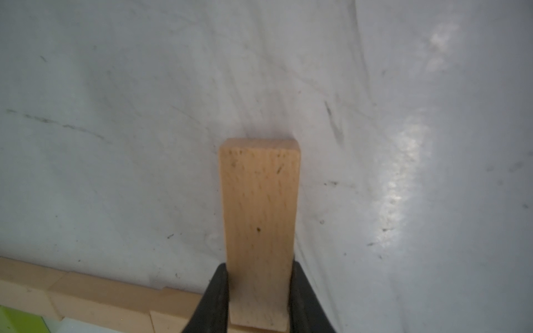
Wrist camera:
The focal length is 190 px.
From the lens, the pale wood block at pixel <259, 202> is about 7.1 centimeters away.
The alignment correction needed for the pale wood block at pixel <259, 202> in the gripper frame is 0.0 centimeters left and 4.5 centimeters up.
